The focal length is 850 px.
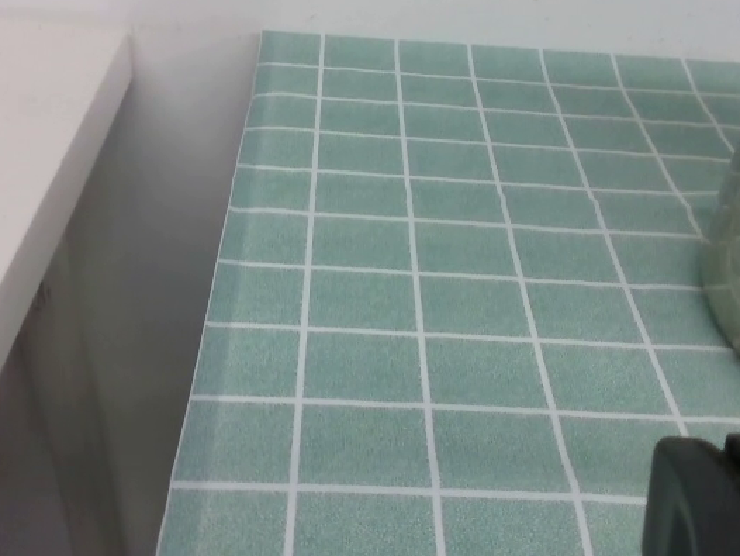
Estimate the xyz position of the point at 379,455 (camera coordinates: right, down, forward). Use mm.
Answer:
(3, 64, 305)

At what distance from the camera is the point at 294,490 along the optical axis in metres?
0.291

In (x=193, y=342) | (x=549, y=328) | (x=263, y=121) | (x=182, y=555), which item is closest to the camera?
(x=182, y=555)

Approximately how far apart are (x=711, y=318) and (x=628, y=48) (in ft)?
0.921

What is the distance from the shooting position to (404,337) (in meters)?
0.356

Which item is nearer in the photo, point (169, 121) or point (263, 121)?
point (263, 121)

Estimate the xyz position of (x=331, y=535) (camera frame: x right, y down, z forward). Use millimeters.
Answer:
(-13, 84, 278)

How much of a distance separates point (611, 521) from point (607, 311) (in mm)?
113

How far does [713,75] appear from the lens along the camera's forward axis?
571 millimetres

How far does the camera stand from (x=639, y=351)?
35.7cm

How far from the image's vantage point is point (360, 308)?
14.49 inches

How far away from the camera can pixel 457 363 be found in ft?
1.131

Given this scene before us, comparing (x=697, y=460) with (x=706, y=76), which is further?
(x=706, y=76)

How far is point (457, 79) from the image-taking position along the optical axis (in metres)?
0.547

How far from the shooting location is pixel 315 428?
0.314 m

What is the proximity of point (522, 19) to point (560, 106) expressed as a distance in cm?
8.8

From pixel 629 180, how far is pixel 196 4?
0.998ft

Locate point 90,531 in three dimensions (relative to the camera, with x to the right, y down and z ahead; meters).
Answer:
(-0.254, 0.231, 0.783)

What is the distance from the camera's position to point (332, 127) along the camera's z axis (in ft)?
1.609

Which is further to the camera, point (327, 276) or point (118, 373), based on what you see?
point (118, 373)

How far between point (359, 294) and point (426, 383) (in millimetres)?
60

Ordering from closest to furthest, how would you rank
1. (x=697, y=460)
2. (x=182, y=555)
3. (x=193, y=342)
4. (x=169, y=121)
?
(x=697, y=460), (x=182, y=555), (x=169, y=121), (x=193, y=342)

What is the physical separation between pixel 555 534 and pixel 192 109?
43.4cm
